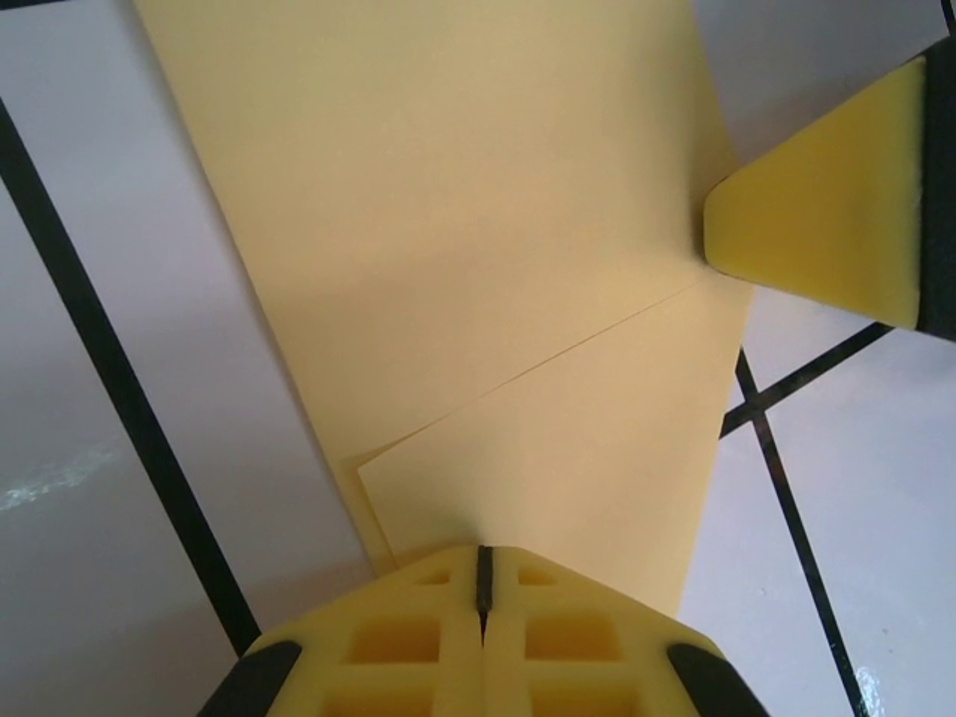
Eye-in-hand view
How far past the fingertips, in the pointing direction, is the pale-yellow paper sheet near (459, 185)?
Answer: 0.030 m
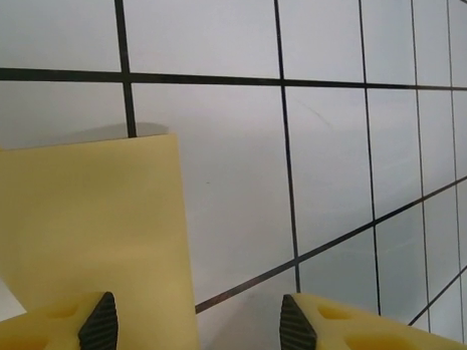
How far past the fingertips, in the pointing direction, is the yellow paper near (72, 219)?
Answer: 0.045 m
